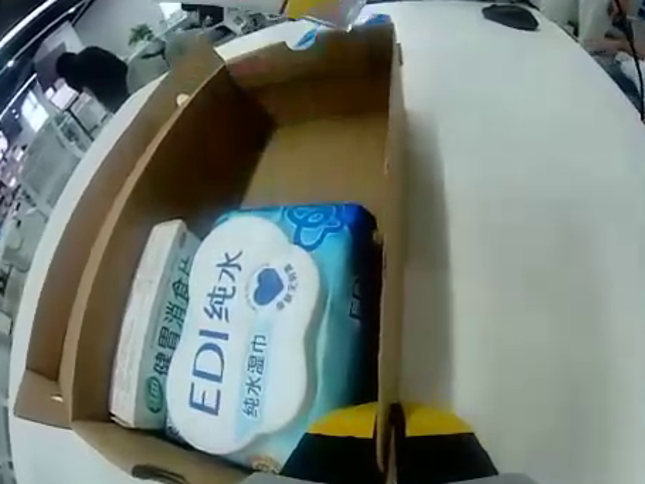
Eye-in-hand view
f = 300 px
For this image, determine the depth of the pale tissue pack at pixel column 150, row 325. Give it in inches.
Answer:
5.3 inches
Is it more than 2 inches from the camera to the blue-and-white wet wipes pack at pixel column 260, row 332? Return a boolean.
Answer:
True
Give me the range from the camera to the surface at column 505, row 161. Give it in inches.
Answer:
7.5 inches
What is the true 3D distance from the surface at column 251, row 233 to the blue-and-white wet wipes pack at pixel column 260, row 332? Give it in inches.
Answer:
1.9 inches
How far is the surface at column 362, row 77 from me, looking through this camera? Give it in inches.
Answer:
8.9 inches
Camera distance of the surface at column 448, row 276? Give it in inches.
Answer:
6.4 inches
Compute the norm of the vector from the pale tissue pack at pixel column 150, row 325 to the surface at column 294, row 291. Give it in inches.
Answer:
3.3 inches
